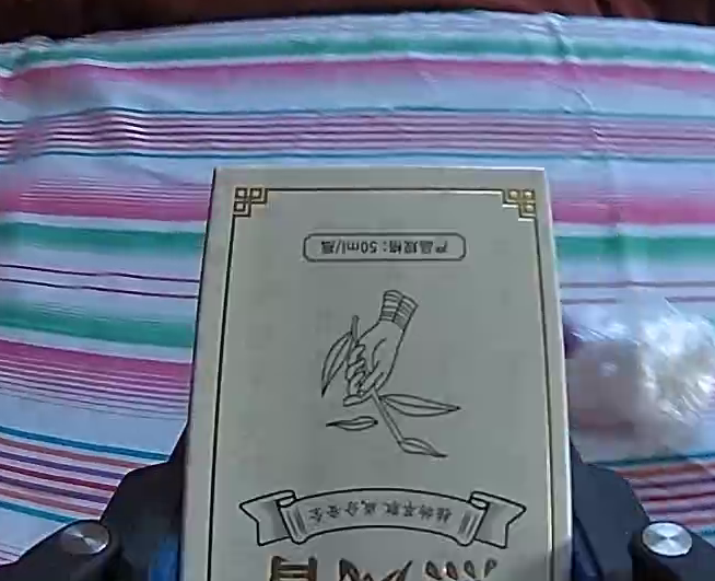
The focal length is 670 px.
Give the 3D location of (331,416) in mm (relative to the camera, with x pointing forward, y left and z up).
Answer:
(91, 4, -17)

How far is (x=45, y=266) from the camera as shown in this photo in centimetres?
29.2

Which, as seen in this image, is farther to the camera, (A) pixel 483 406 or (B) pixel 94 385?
(B) pixel 94 385

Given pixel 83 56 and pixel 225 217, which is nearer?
pixel 225 217

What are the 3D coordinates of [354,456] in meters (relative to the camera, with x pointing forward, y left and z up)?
(0.089, 0.000, -0.022)

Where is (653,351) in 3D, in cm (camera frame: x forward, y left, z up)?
(21.9, -10.3, -2.3)

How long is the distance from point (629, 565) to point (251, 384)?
0.06 m

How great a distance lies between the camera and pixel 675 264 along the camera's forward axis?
0.909 ft

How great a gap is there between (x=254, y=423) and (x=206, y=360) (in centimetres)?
1.2

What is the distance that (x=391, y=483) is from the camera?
88mm

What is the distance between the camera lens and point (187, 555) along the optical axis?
0.09 metres

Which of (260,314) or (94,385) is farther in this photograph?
(94,385)

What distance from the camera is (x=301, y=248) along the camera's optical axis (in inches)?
3.93

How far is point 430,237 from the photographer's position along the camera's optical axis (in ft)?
0.33

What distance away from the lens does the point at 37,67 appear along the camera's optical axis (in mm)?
373

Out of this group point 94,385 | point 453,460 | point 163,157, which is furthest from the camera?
point 163,157

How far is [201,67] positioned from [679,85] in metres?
0.27

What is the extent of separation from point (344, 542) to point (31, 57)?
406mm

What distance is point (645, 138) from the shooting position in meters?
0.32

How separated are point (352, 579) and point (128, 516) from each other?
0.106ft

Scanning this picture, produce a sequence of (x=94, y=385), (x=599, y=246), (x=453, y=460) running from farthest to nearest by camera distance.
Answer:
(x=599, y=246)
(x=94, y=385)
(x=453, y=460)

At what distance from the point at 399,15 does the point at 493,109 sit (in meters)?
0.10

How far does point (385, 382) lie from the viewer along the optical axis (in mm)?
92
